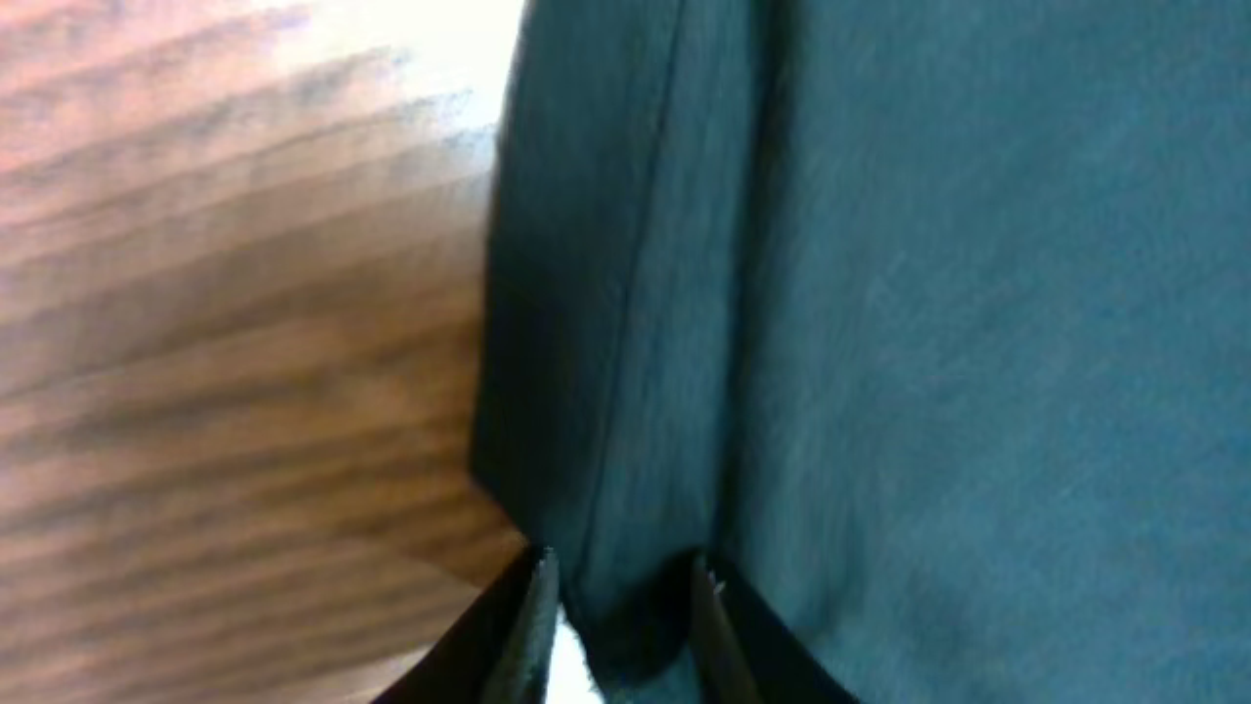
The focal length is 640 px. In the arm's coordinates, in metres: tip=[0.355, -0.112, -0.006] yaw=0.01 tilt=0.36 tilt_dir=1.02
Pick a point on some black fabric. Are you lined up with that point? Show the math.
Black fabric: at (866, 364)
Where the gripper would land: (620, 577)
Gap right in the picture ≈ 0.039 m
Gap up in the picture ≈ 0.032 m
Picture right, in the arm's axes = (cos(yaw), sin(yaw)) = (cos(0.01), sin(0.01)) = (1.000, 0.010)
Picture up, in the arm's axes = (-sin(yaw), cos(yaw)) = (-0.010, 1.000)
Move = gap right * picture right + gap up * picture up = 0.039 * (1.000, 0.010) + 0.032 * (-0.010, 1.000) = (0.039, 0.032) m
New position = tip + move = (0.355, -0.112) + (0.039, 0.032) = (0.394, -0.080) m
Distance to move = sqrt(0.039^2 + 0.032^2) = 0.050 m
Lined up (within 0.02 m)? 0.050 >= 0.02, so no
